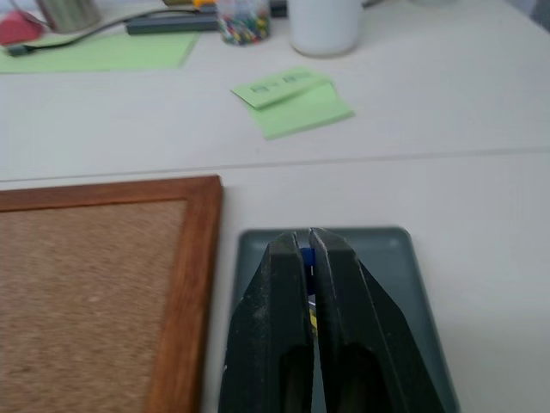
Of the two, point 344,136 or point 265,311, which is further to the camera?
point 344,136

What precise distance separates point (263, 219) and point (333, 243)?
12.2cm

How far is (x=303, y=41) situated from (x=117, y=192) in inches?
9.69

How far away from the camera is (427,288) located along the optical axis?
16.7 centimetres

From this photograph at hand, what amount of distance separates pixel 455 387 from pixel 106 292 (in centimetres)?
16.1

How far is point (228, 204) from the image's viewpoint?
0.213 m

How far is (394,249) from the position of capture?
179 millimetres

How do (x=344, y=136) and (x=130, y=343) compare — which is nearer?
(x=130, y=343)

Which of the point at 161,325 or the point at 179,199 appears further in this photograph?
the point at 179,199

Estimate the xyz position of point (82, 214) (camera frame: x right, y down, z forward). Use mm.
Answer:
(-114, 5, 203)

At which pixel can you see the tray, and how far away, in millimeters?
[400,259], 174 millimeters

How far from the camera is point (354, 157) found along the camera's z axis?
0.239m

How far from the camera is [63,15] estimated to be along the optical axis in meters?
0.431

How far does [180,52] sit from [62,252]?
279mm

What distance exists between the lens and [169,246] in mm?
181

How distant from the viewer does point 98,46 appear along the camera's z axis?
0.412 metres

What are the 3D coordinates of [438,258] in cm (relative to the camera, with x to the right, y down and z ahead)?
(8.9, 2.7, 17.8)

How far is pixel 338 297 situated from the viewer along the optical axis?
6.6 centimetres
